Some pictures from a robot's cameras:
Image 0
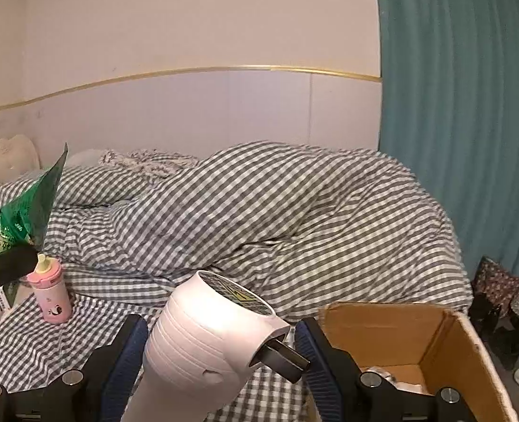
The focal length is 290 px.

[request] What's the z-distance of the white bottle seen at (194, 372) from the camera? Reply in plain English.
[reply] 0.080 metres from the camera.
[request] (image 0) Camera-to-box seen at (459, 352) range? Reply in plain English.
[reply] Depth: 0.318 metres.
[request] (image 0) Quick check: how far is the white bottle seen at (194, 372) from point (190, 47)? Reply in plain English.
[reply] The distance is about 1.414 metres.
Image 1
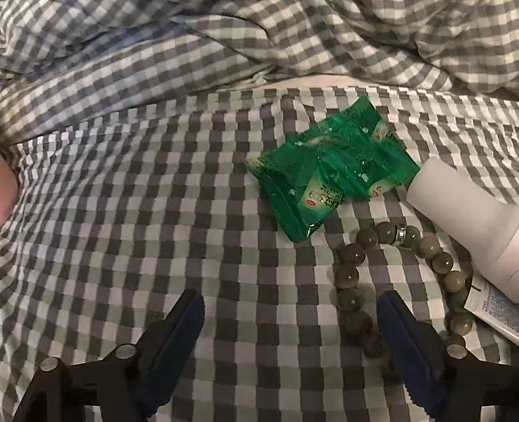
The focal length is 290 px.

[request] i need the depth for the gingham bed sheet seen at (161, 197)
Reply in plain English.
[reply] Looks like 0.168 metres.
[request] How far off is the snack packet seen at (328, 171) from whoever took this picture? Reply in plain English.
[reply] I'd say 0.138 metres.
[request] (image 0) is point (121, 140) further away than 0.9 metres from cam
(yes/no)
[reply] yes
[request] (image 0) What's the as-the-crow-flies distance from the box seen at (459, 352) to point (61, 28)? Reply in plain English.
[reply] Around 2.093 metres, point to point.
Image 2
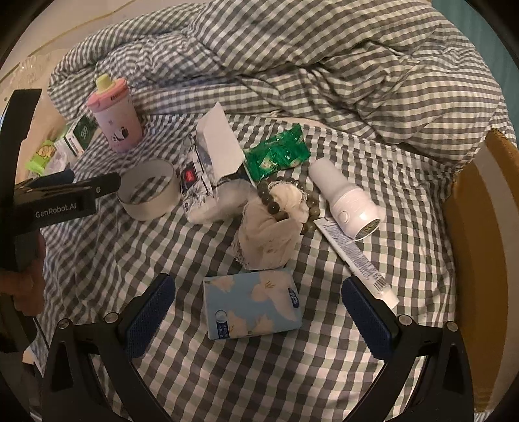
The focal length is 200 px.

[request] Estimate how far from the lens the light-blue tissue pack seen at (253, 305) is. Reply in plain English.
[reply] The camera is 0.139 metres from the light-blue tissue pack seen at (253, 305).
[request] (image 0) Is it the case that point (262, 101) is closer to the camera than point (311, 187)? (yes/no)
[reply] no
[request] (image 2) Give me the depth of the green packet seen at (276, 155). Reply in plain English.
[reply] The camera is 0.227 metres from the green packet seen at (276, 155).
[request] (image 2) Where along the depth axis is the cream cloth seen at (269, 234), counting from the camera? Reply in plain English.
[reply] I'd estimate 0.160 metres.
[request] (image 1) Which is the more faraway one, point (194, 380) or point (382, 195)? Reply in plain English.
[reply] Point (382, 195) is further away.
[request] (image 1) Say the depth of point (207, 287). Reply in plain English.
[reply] Depth: 0.133 metres.
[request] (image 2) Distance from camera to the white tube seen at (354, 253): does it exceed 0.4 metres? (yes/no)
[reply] no
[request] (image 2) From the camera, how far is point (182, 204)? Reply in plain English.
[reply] I'd say 0.218 metres.
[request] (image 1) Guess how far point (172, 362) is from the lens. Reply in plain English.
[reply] 0.077 metres.
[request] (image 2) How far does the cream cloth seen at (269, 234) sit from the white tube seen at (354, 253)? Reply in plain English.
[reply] roughly 0.083 metres
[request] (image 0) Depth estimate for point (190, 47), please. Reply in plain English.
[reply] Somewhere near 1.195 metres.
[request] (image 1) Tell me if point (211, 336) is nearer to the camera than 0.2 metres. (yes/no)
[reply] yes
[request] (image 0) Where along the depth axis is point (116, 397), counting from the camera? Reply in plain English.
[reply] It's roughly 0.064 metres from the lens.
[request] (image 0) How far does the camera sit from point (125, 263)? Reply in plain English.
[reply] 0.555 metres from the camera.
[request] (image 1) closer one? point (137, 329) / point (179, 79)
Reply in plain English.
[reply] That would be point (137, 329).
